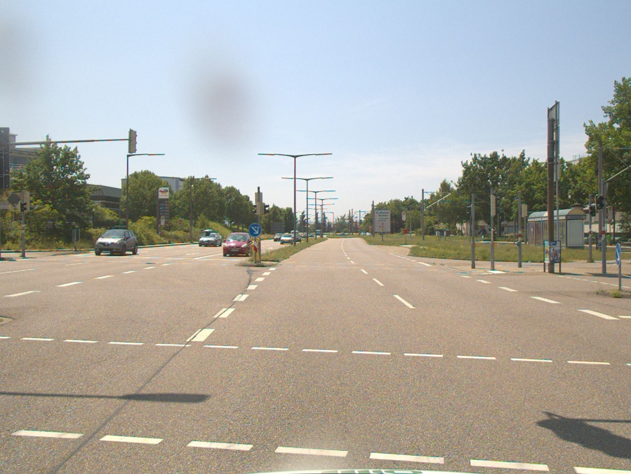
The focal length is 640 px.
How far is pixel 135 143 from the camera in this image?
3416 centimetres

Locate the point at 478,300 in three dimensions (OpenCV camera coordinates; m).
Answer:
(3.87, 1.44, 15.02)

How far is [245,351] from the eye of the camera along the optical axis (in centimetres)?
839

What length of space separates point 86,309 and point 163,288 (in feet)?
16.8

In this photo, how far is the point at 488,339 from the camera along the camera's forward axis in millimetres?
9394

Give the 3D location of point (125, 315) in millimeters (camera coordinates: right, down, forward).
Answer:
(-3557, 1390, 12090)

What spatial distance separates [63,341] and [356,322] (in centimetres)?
471

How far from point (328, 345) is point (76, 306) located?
674 centimetres

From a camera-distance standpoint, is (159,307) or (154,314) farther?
(159,307)

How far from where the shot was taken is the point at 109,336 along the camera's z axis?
9.62 m

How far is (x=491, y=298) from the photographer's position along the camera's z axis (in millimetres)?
15714

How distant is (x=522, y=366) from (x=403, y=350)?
169 cm

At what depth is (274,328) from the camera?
34.4 feet

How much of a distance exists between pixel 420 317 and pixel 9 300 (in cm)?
915

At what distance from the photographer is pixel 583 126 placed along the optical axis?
6251 cm

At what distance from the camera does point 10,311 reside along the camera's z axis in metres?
12.4

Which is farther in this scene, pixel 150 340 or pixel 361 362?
pixel 150 340

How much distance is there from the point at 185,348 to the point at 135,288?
9449mm

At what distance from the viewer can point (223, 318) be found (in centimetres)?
1163

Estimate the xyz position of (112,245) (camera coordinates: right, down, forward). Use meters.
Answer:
(-12.53, 0.52, 39.76)

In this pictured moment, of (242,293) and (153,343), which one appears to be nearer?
(153,343)

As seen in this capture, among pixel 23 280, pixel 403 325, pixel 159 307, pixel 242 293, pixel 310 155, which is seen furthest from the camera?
pixel 310 155

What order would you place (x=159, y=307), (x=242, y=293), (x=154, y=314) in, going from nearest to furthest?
(x=154, y=314) < (x=159, y=307) < (x=242, y=293)
